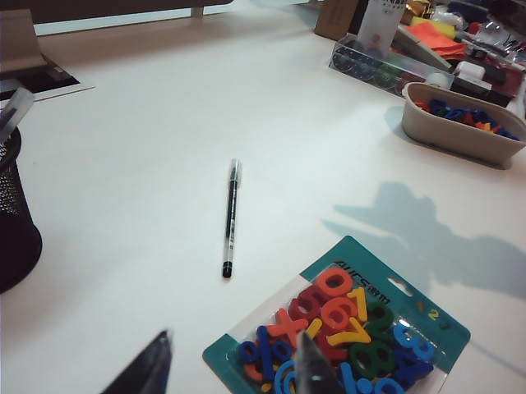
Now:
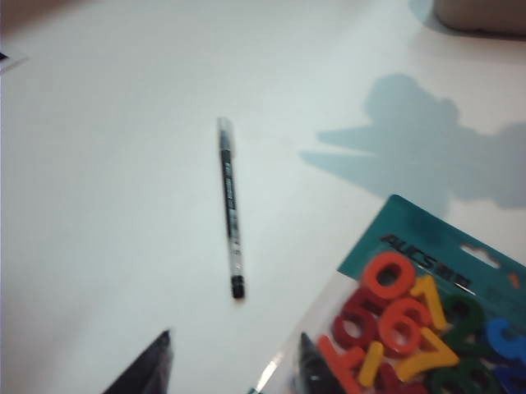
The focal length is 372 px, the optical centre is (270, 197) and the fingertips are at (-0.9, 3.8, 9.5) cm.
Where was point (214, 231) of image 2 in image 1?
[216, 232]
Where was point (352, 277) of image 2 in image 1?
[309, 280]
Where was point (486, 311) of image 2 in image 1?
[395, 317]
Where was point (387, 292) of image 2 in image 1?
[331, 291]
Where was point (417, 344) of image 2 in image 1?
[345, 325]
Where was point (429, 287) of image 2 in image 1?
[360, 294]
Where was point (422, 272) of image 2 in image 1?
[358, 285]
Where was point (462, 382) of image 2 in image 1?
[370, 354]
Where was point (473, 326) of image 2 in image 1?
[385, 324]
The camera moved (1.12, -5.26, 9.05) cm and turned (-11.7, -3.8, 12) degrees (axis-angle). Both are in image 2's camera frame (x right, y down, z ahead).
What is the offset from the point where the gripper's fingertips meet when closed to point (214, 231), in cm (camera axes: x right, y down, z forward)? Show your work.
In image 1: (216, 232)
Lens distortion: small
With the camera's turn undone = (216, 232) rotated by (11.7, 3.8, -12) degrees = (241, 164)
Disparity in y = 164 - 231 = -67 px
Pixels from centre = 164 - 197 = -33 px
Depth = (focal length * move down - pixels from centre * move ahead) / disparity = (372 * (-5.26) - (-33) * 9.05) / (-67) = (-1956.72 - (-298.65)) / (-67) = -1658.07 / (-67) = 24.7 cm
Right of the camera = (x - centre x) * depth / focal length = (214 - 270) * 24.7 / 372 = -3.7 cm
Down from the camera = (y - centre y) * depth / focal length = (231 - 197) * 24.7 / 372 = 2.3 cm
Offset = (right, down, depth) - fingertips = (-3.7, 2.3, 24.7) - (-0.9, 3.8, 9.5) = (-2.8, -1.5, 15.2) cm
Would closing now pinch that exact spot? no
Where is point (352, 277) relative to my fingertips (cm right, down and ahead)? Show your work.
In image 1: (309, 280)
Lens distortion: small
With the camera's turn undone = (309, 280) rotated by (11.7, 3.8, -12) degrees = (341, 191)
Disparity in y = 191 - 277 = -86 px
Pixels from centre = 191 - 197 = -6 px
Depth = (focal length * move down - pixels from centre * move ahead) / disparity = (372 * (-5.26) - (-6) * 9.05) / (-86) = (-1956.72 - (-54.3)) / (-86) = -1902.42 / (-86) = 22.1 cm
Right of the camera = (x - centre x) * depth / focal length = (352 - 270) * 22.1 / 372 = 4.9 cm
Down from the camera = (y - centre y) * depth / focal length = (277 - 197) * 22.1 / 372 = 4.8 cm
Offset = (right, down, depth) - fingertips = (4.9, 4.8, 22.1) - (-0.9, 3.8, 9.5) = (5.8, 1.0, 12.6) cm
Would closing now pinch that exact spot? no
